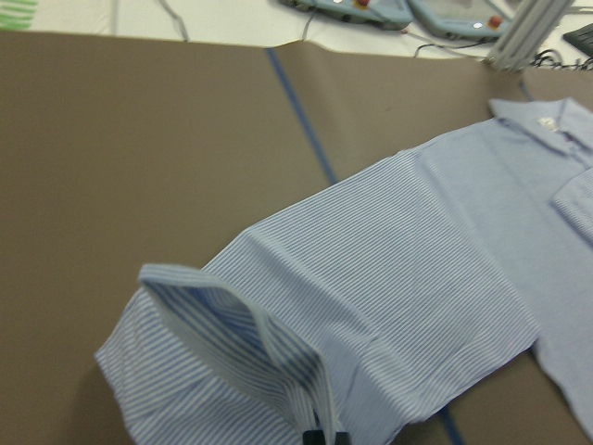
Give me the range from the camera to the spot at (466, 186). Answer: 19 inches
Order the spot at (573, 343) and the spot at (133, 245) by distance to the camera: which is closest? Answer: the spot at (133, 245)
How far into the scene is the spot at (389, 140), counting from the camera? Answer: 19 inches
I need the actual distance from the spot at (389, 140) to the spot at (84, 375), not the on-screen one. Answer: 15 inches
